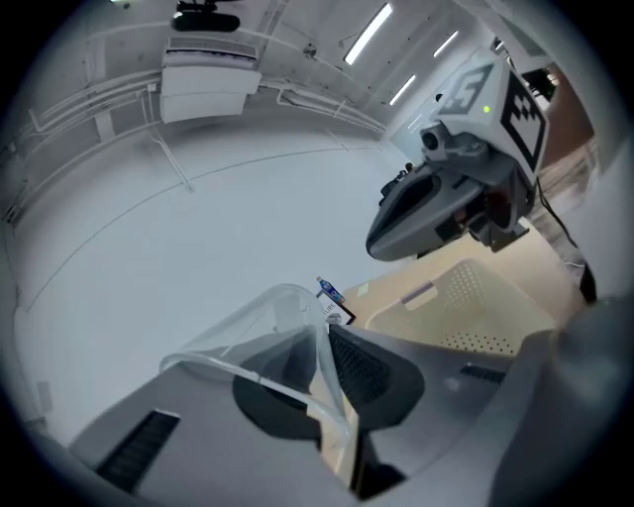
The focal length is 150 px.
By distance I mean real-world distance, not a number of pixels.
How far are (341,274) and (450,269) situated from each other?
0.889 meters

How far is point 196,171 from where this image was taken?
2.760ft

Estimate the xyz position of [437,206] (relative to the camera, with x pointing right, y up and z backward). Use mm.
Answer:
(91, 36, -93)

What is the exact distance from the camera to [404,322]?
27.7cm

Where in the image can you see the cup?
[261,320]

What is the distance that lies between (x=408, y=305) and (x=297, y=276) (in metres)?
0.722

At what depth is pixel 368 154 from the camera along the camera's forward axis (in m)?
2.652

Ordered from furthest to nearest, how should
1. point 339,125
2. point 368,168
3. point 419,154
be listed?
1. point 419,154
2. point 339,125
3. point 368,168

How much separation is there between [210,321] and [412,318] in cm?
81.4

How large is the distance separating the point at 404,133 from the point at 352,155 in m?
3.680

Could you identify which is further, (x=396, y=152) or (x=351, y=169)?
(x=396, y=152)

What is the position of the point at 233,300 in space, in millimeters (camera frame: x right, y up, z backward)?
(-435, -243, -695)

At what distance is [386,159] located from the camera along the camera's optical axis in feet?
10.653

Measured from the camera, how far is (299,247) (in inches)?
40.00

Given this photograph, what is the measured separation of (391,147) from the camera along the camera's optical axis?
14.081 feet

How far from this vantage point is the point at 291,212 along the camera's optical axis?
43.44 inches

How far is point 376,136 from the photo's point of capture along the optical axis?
4.148 m

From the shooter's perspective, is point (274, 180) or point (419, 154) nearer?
point (274, 180)

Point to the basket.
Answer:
(476, 296)
